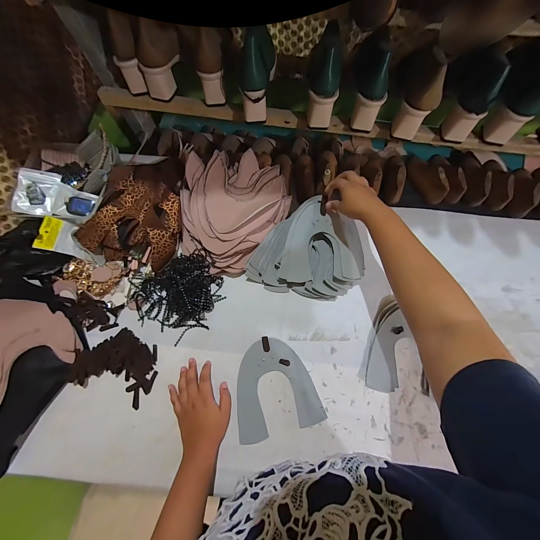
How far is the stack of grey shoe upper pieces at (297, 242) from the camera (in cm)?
50.3
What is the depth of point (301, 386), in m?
0.45
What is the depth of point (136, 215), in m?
0.49
